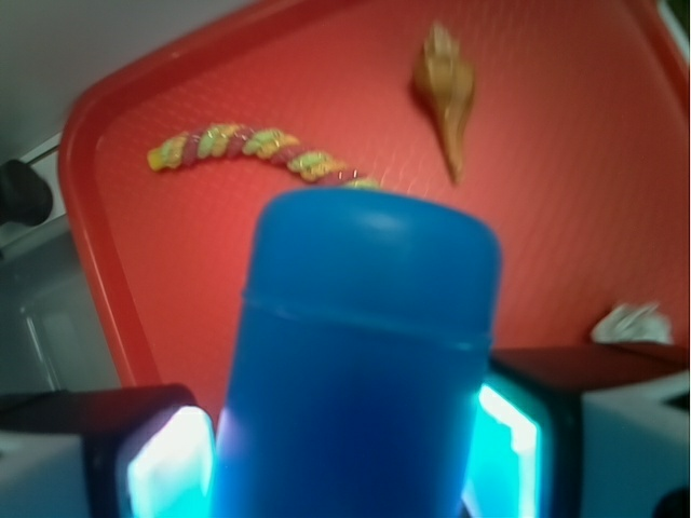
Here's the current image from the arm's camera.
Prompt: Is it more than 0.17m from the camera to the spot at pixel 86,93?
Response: Yes.

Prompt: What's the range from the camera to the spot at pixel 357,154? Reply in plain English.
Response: Roughly 0.220m from the viewpoint.

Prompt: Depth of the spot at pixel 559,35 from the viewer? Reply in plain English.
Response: That's 0.207m.

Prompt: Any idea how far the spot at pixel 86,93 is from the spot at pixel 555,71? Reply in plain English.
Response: approx 0.308m

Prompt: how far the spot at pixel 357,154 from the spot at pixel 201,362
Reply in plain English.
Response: About 0.167m.

